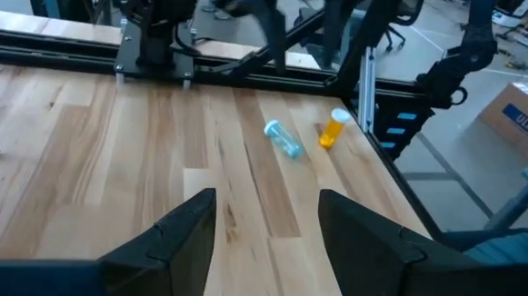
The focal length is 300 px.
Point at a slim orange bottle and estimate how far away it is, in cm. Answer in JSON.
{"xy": [340, 118], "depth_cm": 43.1}
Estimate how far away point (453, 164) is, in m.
2.08
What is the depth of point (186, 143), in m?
0.41
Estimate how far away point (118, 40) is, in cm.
56.0
